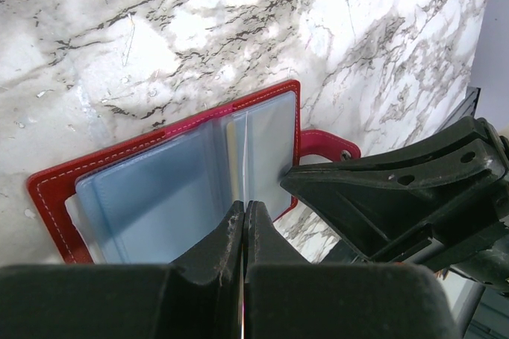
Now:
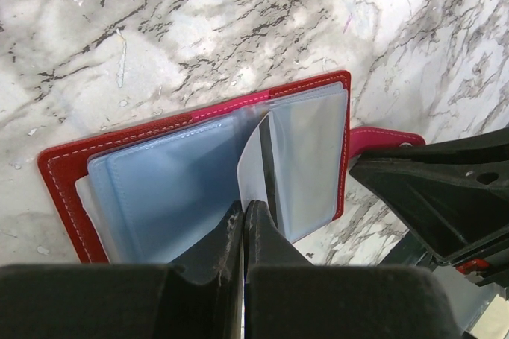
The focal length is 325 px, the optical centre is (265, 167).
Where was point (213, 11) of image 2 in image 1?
[208, 13]
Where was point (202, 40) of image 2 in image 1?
[196, 36]
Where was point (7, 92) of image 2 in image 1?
[25, 53]
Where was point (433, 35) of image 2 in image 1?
[370, 63]
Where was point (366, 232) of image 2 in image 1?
[311, 230]
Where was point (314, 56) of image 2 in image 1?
[281, 65]
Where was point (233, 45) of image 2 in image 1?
[220, 44]
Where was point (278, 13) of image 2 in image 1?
[257, 24]
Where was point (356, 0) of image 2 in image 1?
[316, 24]
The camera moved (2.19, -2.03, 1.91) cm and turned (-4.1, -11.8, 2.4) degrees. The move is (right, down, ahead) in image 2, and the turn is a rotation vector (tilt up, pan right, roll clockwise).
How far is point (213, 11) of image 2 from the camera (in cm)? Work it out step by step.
Same point in image 1: (208, 13)
Lens distortion: small
Corrected for the turn = (208, 13) rotated by (4.1, 11.8, -2.4) degrees = (268, -12)
Shift in x = 268 - 213 = 55 px
Pixels from centre = 268 - 265 = 3 px
Depth = (focal length * move right - pixels from centre * move ahead) / shift = (325 * 2.19 - 3 * 1.91) / 55 = (711.75 - 5.73) / 55 = 706.02 / 55 = 12.8 cm
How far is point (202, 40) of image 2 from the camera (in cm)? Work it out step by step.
Same point in image 1: (196, 36)
Lens distortion: small
Corrected for the turn = (196, 36) rotated by (4.1, 11.8, -2.4) degrees = (257, 13)
Shift in x = 257 - 202 = 55 px
Pixels from centre = 257 - 265 = -8 px
Depth = (focal length * move right - pixels from centre * move ahead) / shift = (325 * 2.19 - (-8) * 1.91) / 55 = (711.75 - (-15.28)) / 55 = 727.03 / 55 = 13.2 cm
